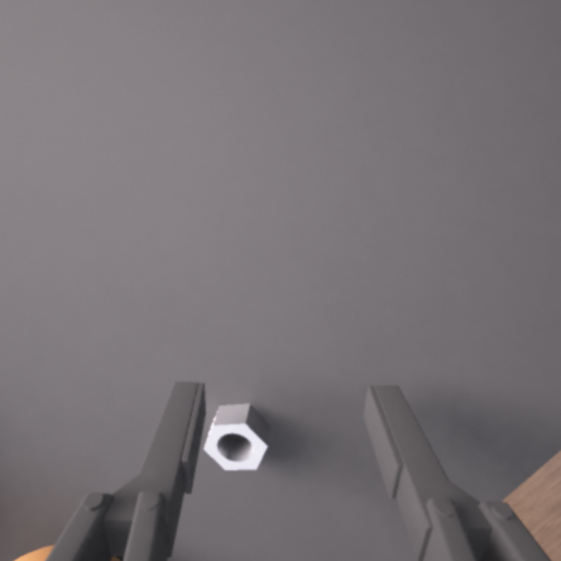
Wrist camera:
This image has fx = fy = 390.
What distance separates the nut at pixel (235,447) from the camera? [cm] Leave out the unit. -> 18.6
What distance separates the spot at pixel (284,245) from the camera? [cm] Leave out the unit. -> 15.3
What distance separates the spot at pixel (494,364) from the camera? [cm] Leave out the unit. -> 16.5
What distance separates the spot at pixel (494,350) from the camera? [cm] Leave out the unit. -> 16.2
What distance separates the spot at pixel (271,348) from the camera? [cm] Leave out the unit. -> 17.1
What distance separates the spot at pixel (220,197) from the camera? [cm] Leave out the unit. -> 14.8
